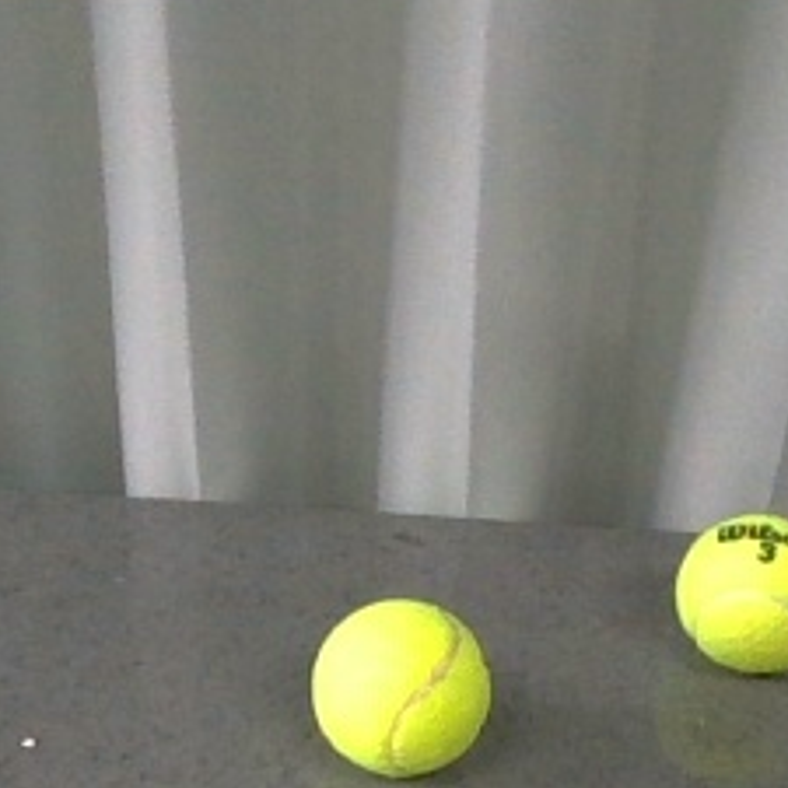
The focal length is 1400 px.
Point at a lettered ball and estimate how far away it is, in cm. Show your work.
Location: (754, 586)
Edge pixels: (759, 516), (759, 674)
Apparent size = 674 - 516 = 158 px
Actual size: about 6.7 cm
Depth = focal length * actual size / apparent size = 1400 * 6.7 / 158 = 59.4 cm
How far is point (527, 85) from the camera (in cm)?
60.0
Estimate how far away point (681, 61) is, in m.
0.61
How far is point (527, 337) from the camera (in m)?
0.67
